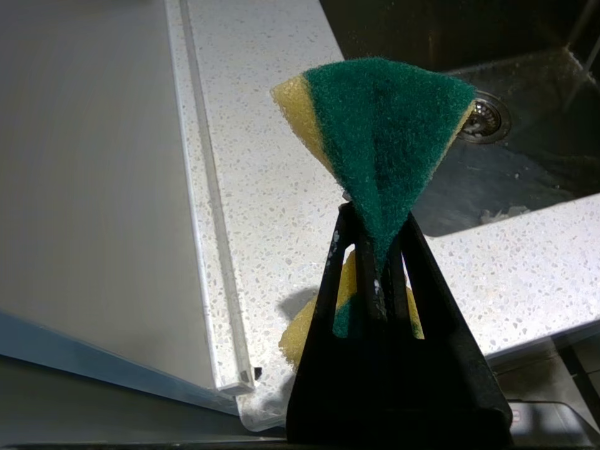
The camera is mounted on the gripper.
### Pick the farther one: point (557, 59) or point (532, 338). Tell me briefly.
Point (557, 59), by depth.

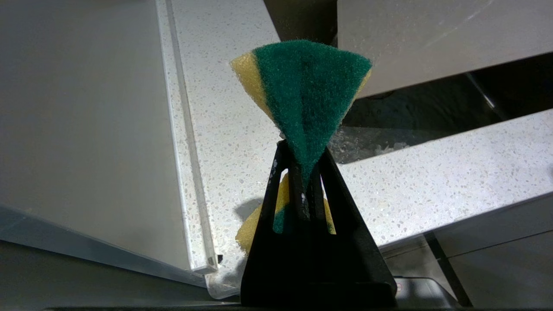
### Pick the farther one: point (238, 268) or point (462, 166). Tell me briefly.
Point (462, 166), by depth.

